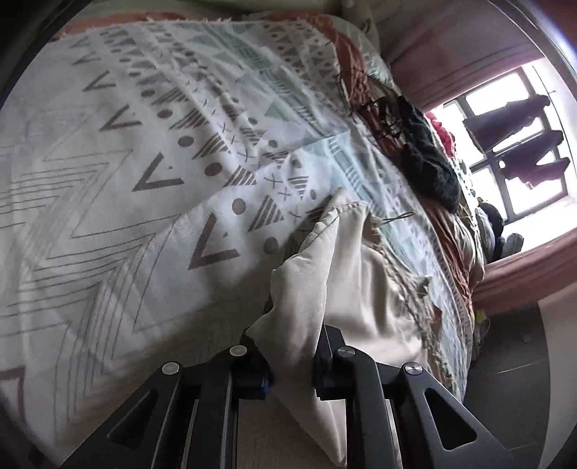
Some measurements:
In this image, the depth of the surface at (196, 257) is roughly 14.4 centimetres.
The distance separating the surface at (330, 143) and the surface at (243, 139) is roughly 19.3 centimetres.
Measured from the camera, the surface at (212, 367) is 6.5 centimetres away.
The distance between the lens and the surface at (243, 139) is 22.3 centimetres.
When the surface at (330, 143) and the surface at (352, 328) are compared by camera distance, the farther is the surface at (330, 143).
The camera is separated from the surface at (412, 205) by 56.6 centimetres.
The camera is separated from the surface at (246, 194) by 19.0 centimetres.
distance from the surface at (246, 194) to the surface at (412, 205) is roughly 55.2 centimetres
